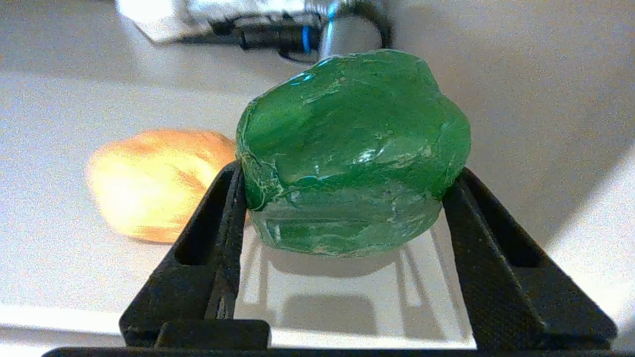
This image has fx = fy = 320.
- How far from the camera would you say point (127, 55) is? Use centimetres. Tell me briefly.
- Point (127, 55) is at a depth of 37.1 cm.
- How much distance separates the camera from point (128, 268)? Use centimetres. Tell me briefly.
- The distance from the camera to point (128, 268) is 15.7 cm.
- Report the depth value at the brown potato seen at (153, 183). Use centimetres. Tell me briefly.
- Looking through the camera, the brown potato seen at (153, 183) is about 15.1 cm away.
